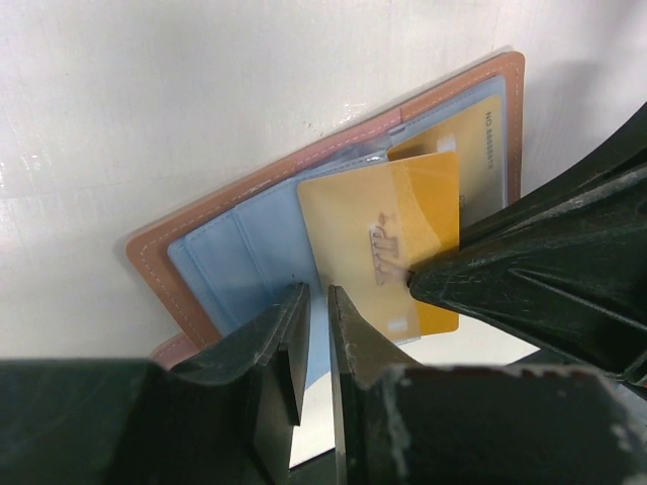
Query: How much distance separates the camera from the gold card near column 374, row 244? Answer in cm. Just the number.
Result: 15.2
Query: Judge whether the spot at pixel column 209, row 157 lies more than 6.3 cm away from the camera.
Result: Yes
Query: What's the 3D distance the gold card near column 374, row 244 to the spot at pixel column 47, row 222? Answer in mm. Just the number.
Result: 105
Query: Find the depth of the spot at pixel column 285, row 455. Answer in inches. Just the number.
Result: 4.0
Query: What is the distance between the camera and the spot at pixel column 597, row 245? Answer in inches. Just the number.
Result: 5.0
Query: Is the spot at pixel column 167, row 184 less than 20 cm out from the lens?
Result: Yes
